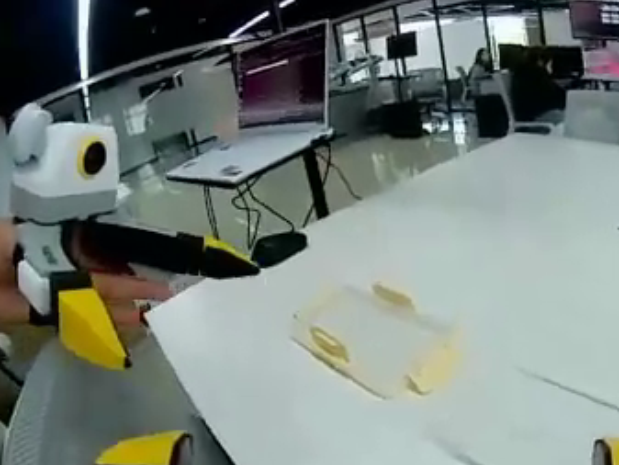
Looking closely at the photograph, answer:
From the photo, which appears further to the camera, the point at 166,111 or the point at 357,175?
the point at 166,111

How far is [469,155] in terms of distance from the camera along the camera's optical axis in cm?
96.8

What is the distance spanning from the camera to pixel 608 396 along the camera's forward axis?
23.3cm

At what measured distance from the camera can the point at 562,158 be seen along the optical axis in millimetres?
801

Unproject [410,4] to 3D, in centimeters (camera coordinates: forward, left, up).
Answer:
(502.5, -137.0, 350.9)

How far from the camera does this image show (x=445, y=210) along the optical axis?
66.5cm

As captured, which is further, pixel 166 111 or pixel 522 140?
pixel 166 111

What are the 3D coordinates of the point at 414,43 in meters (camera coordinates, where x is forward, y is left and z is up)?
(4.399, -1.236, 2.445)

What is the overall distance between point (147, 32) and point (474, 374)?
5893 mm

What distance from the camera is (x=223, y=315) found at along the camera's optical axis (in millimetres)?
528

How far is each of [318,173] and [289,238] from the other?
381mm

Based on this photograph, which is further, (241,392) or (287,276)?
(287,276)

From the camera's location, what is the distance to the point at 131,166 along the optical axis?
539.4 centimetres

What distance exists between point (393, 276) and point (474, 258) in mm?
117

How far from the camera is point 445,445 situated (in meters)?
0.257

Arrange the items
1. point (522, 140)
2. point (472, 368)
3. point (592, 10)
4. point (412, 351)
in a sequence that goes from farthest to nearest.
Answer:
point (592, 10)
point (522, 140)
point (412, 351)
point (472, 368)

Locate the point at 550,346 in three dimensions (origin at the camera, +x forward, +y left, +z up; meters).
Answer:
(0.312, -0.231, -0.112)

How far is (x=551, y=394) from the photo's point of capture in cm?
26.2

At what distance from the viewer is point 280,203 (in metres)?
3.374

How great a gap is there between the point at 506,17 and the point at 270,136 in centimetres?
536.1

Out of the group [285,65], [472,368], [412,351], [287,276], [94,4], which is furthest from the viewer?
[94,4]

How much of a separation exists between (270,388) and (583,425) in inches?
11.63

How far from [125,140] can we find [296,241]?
220.40 inches
